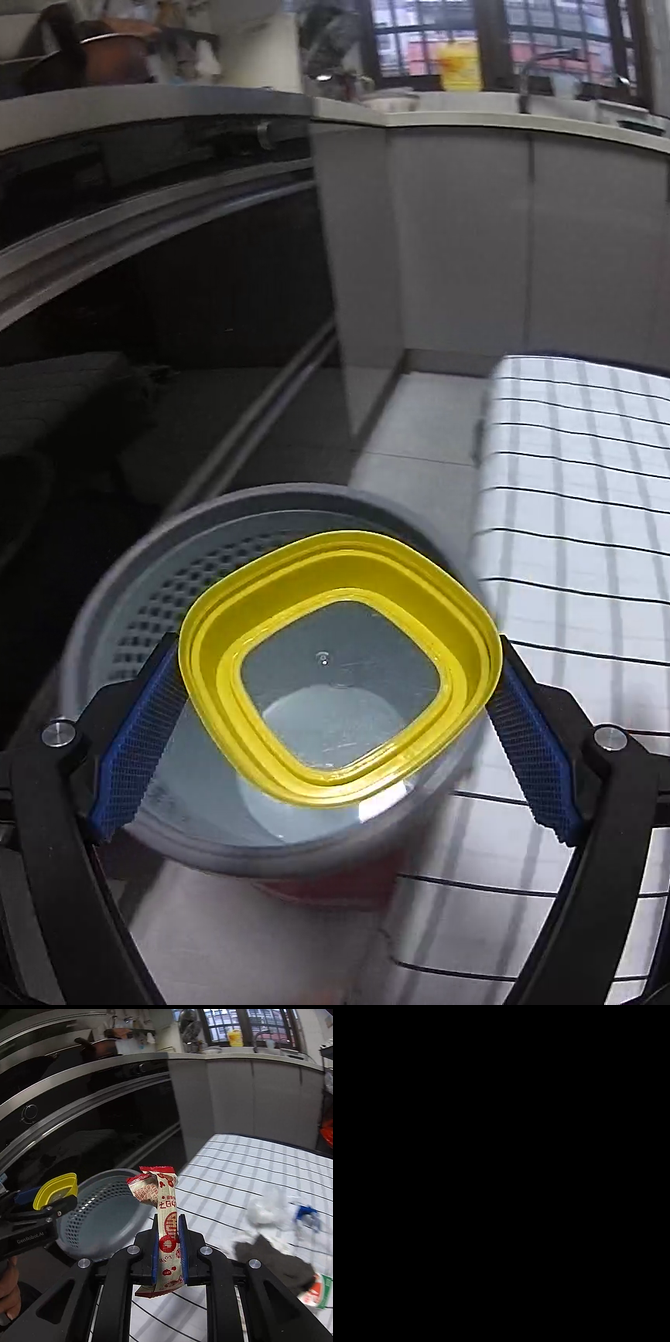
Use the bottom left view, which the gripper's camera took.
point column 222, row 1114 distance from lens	45in
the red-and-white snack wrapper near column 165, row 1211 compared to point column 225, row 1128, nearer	The red-and-white snack wrapper near column 165, row 1211
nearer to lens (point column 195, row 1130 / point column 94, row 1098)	Point column 94, row 1098
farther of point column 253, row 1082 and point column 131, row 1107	Point column 253, row 1082
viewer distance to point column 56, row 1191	8in
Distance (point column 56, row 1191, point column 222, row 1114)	50in
